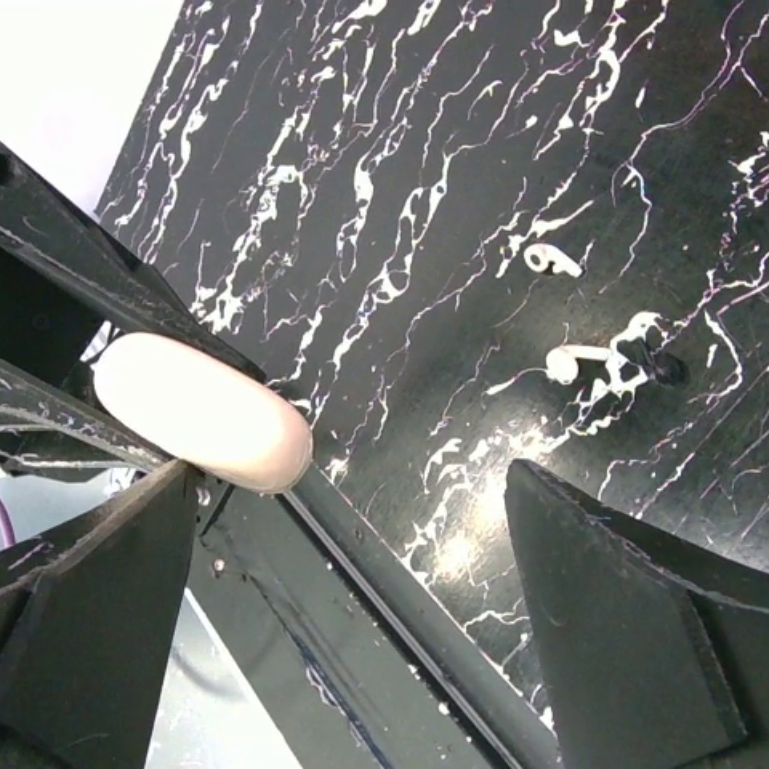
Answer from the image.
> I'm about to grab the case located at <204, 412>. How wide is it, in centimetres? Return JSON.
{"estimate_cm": 2.4}
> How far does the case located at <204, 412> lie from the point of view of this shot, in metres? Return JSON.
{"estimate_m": 0.139}
